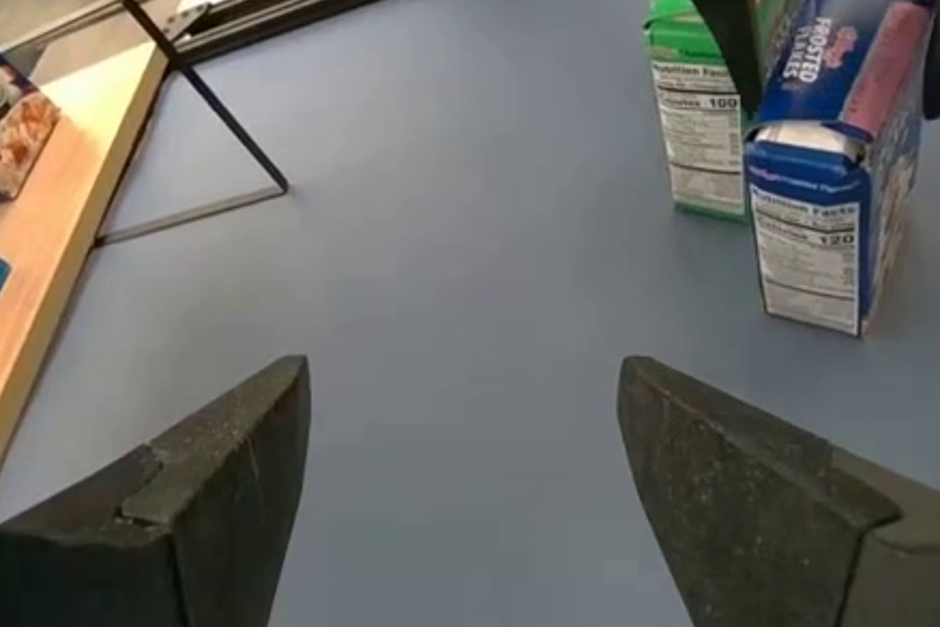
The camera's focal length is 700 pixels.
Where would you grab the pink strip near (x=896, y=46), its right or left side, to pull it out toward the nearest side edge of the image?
right
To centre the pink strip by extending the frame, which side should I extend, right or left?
right
